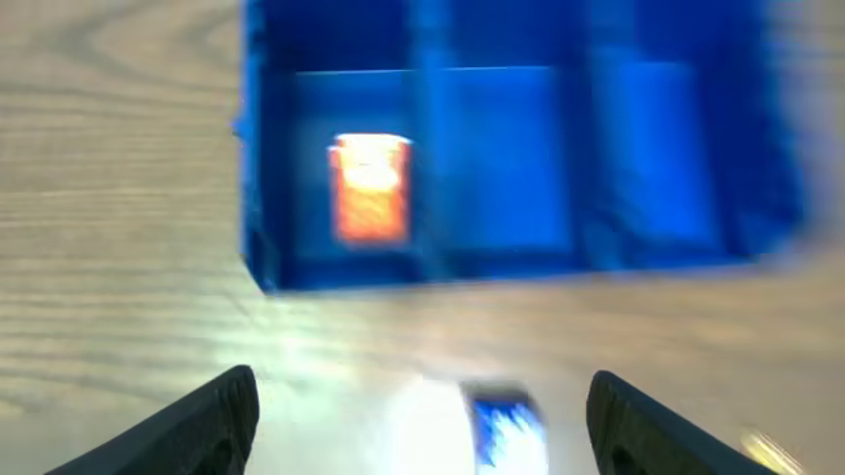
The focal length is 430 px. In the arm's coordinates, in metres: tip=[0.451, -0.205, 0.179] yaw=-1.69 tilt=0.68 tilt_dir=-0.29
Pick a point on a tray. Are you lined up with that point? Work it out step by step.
Tray: at (530, 172)
Where the gripper would land if it went straight down: (392, 351)
Offset right in the picture ≈ 0.090 m
Offset up in the picture ≈ 0.123 m
Picture right, in the arm's axes = (cos(yaw), sin(yaw)) = (cos(-1.69), sin(-1.69)) = (-0.119, -0.993)
Picture up, in the arm's axes = (-sin(yaw), cos(yaw)) = (0.993, -0.119)
Move = offset right × picture right + offset up × picture up = 0.090 × (-0.119, -0.993) + 0.123 × (0.993, -0.119) = (0.111, -0.104) m
Target = tip + move = (0.451, -0.205) + (0.111, -0.104) = (0.562, -0.309) m
Length of the move = √(0.111² + (-0.104)²) = 0.152 m
Lined up (within 0.02 m)? 0.152 ≥ 0.02, so no
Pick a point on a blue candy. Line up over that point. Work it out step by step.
Blue candy: at (506, 425)
Where the gripper would land if it went straight down: (392, 351)
Offset right in the picture ≈ 0.068 m
Offset up in the picture ≈ -0.041 m
Picture right, in the arm's axes = (cos(yaw), sin(yaw)) = (cos(-1.69), sin(-1.69)) = (-0.119, -0.993)
Picture up, in the arm's axes = (-sin(yaw), cos(yaw)) = (0.993, -0.119)
Move = offset right × picture right + offset up × picture up = 0.068 × (-0.119, -0.993) + (-0.041) × (0.993, -0.119) = (-0.049, -0.063) m
Target = tip + move = (0.451, -0.205) + (-0.049, -0.063) = (0.402, -0.268) m
Length of the move = √((-0.049)² + (-0.063)²) = 0.080 m
Already lined up (within 0.02 m)? 0.080 ≥ 0.02, so no
